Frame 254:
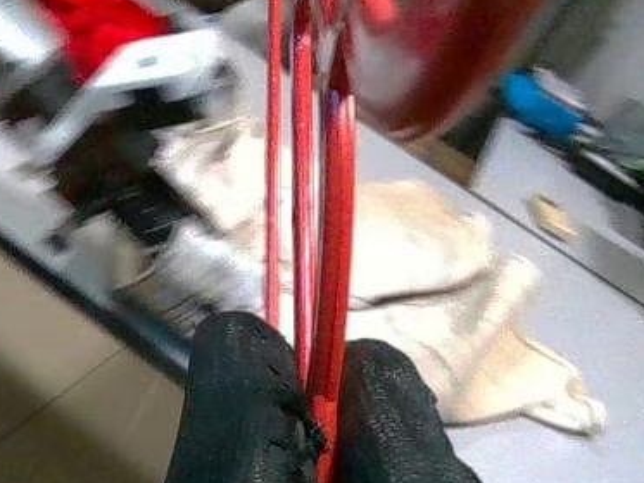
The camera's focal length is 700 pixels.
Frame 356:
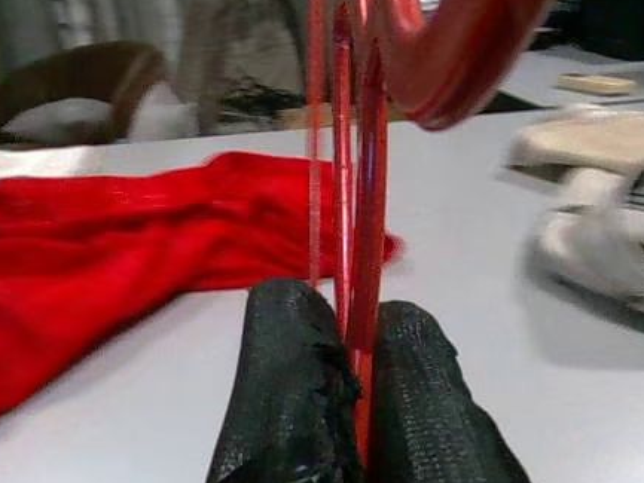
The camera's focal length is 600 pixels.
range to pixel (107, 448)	28.0 centimeters
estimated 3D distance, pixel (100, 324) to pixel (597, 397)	27.5 centimeters
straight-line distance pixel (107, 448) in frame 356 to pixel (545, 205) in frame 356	41.5 centimeters
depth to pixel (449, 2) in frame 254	5.8 centimeters
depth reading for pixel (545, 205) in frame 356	53.9 centimeters
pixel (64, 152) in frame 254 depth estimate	35.4 centimeters
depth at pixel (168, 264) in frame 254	39.8 centimeters
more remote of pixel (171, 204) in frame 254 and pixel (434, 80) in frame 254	pixel (171, 204) in frame 254
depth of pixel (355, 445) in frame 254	7.1 centimeters
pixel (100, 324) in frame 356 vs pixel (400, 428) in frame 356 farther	pixel (100, 324) in frame 356
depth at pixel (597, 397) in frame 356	30.8 centimeters
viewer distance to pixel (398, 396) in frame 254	7.6 centimeters
